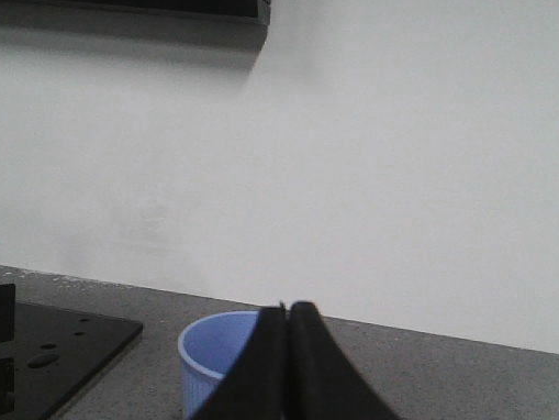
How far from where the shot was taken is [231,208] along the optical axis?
1.971 feet

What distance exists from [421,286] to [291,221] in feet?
0.511

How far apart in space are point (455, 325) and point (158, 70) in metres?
0.423

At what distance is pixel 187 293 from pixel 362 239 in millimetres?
213

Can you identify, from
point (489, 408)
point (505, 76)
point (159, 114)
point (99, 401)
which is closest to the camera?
point (99, 401)

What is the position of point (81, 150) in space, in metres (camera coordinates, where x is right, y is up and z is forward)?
(-0.225, 0.068, 0.619)

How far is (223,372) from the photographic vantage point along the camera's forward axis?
0.329 metres

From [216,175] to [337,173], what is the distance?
5.24 inches

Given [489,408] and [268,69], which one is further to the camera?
[268,69]

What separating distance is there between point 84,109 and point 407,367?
440 mm

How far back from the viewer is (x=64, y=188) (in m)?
0.633

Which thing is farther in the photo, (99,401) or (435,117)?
(435,117)

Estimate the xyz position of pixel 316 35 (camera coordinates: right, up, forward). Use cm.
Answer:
(3.8, 17.7, 54.7)

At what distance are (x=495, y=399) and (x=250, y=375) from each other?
469mm

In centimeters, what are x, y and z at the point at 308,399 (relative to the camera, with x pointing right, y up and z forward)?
(0.4, -2.6, 7.5)

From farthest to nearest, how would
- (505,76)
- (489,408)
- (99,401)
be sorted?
(505,76), (489,408), (99,401)

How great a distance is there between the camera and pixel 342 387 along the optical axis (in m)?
0.076

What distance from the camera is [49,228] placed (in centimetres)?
64.7

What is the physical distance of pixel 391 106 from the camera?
1.801 feet

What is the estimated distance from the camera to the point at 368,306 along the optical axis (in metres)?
0.599

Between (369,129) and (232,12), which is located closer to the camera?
(232,12)

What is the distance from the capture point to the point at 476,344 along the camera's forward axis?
1.905 ft

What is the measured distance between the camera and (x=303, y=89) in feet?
1.840
